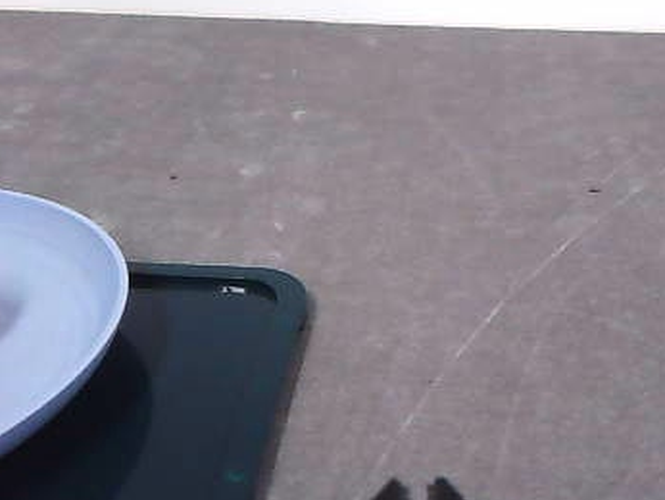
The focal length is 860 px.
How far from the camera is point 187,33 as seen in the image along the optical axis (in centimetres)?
68.7

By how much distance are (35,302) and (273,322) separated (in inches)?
3.68

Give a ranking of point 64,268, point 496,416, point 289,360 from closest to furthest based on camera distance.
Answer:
point 496,416 < point 289,360 < point 64,268

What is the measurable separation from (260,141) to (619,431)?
289 mm

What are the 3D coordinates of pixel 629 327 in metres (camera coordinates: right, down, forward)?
(0.124, 0.032, 0.351)

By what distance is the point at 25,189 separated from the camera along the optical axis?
463 mm

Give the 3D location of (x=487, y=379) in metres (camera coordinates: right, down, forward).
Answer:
(0.059, 0.049, 0.324)

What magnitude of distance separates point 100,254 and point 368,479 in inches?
5.67

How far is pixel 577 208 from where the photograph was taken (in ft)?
1.444

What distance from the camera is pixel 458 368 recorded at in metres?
0.330

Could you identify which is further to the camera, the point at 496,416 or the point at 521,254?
the point at 521,254

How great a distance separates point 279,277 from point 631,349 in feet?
0.490

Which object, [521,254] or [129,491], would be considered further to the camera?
[521,254]

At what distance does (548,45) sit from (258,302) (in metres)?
0.406

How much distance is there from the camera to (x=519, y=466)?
28.4 cm

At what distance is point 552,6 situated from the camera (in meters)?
0.693

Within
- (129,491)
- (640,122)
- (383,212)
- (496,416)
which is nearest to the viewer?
(129,491)

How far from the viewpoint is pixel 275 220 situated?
1.422 feet

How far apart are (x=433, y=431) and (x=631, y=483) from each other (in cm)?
6.9

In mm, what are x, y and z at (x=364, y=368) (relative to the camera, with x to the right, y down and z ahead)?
(12, 46, 332)

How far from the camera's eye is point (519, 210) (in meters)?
0.439

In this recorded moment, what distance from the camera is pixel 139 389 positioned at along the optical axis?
319mm

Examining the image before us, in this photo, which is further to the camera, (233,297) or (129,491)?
(233,297)
